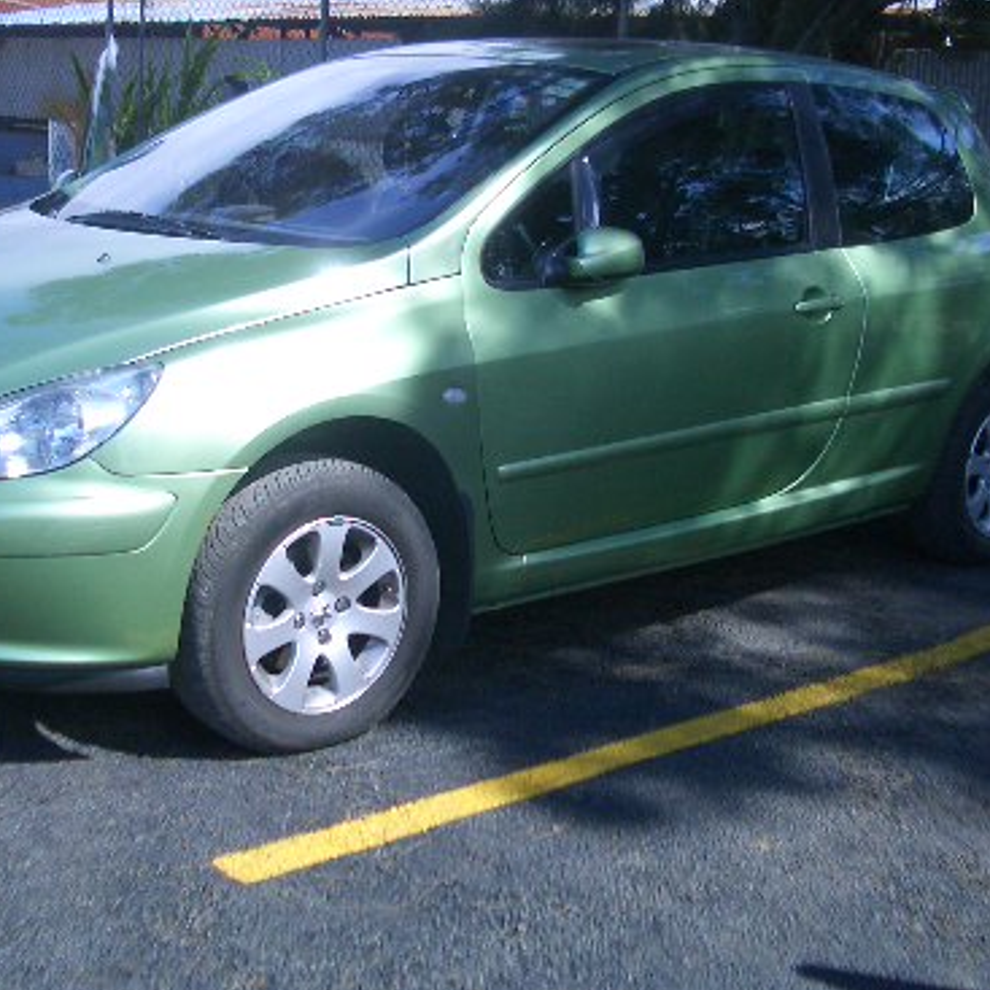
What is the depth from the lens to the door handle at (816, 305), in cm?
444.4
